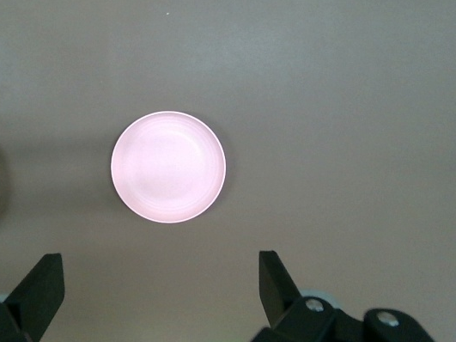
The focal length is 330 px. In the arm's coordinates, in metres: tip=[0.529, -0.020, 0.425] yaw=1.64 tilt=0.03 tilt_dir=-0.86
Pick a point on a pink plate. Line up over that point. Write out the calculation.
Pink plate: pixel (167, 167)
Where the gripper would land: (179, 139)
Gap right in the picture ~ -0.023 m
Gap up in the picture ~ -0.047 m
Picture right, in the arm's axes = (cos(yaw), sin(yaw)) = (cos(1.64), sin(1.64)) = (-0.069, 0.998)
Picture up, in the arm's axes = (-sin(yaw), cos(yaw)) = (-0.998, -0.069)
Move = gap right * picture right + gap up * picture up = -0.023 * (-0.069, 0.998) + (-0.047) * (-0.998, -0.069) = (0.048, -0.020) m
Goal = tip + move = (0.529, -0.020) + (0.048, -0.020) = (0.577, -0.040) m
Distance to move = sqrt(0.048**2 + (-0.020)**2) = 0.052 m
Lined up already (within 0.02 m)? 0.052 >= 0.02, so no
